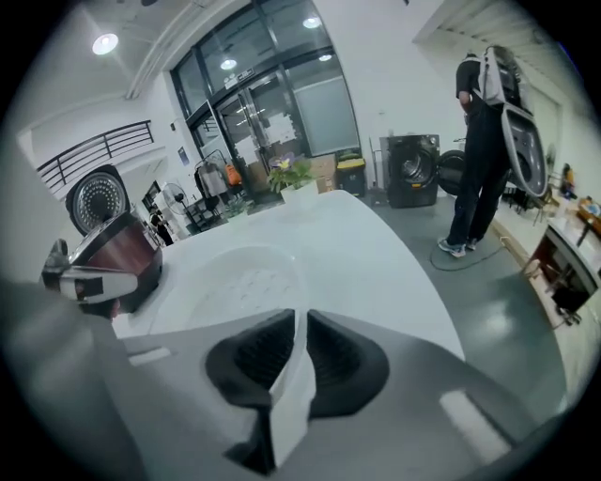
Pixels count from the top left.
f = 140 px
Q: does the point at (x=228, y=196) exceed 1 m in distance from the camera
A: Yes.
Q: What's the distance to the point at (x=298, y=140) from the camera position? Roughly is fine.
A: 2.3 m.
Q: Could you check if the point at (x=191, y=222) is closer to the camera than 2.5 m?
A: No.
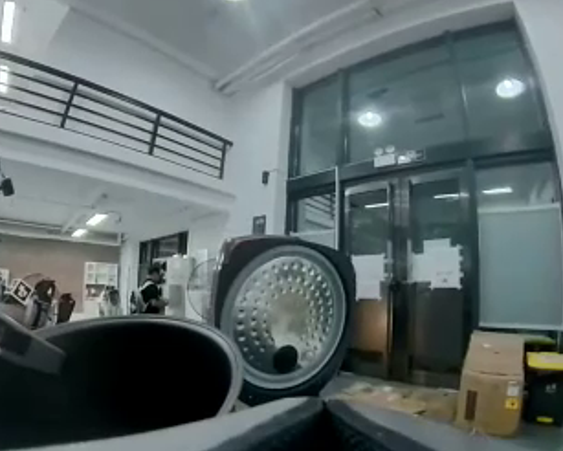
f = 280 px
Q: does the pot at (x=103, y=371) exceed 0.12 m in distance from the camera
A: Yes.
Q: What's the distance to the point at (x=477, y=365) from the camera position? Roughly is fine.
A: 1.7 m.
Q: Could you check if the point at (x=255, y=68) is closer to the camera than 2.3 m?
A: No.
